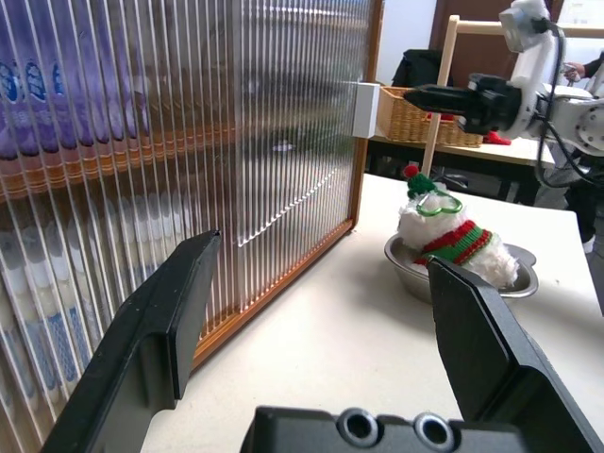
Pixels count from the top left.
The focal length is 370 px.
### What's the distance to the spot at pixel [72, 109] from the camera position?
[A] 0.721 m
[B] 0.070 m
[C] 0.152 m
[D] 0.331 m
[C] 0.152 m

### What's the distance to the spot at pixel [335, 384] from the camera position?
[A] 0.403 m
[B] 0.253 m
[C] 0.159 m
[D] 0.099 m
[B] 0.253 m

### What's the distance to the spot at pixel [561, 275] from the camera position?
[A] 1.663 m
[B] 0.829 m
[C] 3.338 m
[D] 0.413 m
[D] 0.413 m

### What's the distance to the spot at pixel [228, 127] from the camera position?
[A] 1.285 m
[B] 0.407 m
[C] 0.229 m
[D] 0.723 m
[C] 0.229 m

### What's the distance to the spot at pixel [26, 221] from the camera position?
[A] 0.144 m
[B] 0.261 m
[A] 0.144 m

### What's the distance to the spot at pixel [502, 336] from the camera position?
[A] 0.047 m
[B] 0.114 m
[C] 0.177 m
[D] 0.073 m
[D] 0.073 m

